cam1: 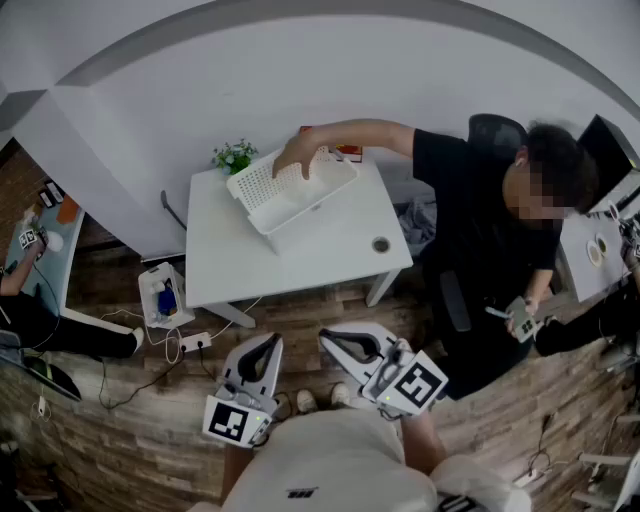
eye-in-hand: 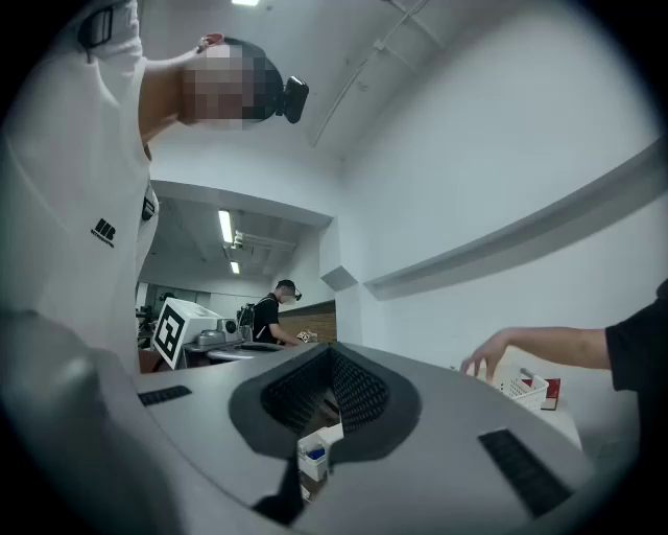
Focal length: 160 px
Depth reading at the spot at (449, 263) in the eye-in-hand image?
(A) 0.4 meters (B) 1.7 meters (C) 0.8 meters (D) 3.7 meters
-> C
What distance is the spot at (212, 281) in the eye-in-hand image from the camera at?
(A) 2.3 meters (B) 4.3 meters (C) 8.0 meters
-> B
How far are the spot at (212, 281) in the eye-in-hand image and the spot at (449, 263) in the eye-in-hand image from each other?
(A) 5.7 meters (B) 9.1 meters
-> A
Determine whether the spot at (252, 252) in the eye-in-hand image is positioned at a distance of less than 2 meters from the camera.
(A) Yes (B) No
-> B
